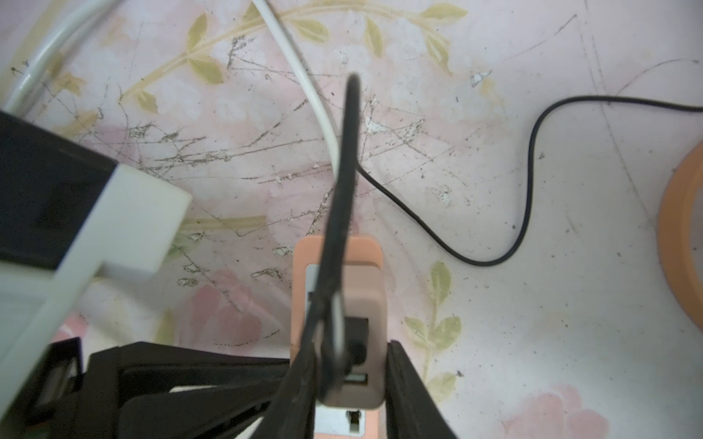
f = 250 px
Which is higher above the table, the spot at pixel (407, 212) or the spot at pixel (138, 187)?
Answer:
The one that's higher is the spot at pixel (138, 187).
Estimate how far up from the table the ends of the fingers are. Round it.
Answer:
The tool tip's height over the table is 0.07 metres.
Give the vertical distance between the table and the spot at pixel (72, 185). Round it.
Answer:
Measured up from the table, the spot at pixel (72, 185) is at 0.11 metres.
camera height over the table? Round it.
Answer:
The camera is 0.16 metres above the table.
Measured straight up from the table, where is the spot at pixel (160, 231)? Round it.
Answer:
Measured up from the table, the spot at pixel (160, 231) is at 0.09 metres.
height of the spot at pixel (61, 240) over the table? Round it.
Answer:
Relative to the table, the height of the spot at pixel (61, 240) is 0.11 metres.
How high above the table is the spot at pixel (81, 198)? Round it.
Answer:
The spot at pixel (81, 198) is 0.10 metres above the table.
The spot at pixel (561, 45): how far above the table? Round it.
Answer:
The spot at pixel (561, 45) is 0.00 metres above the table.
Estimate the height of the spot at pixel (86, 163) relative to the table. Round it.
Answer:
Relative to the table, the height of the spot at pixel (86, 163) is 0.10 metres.
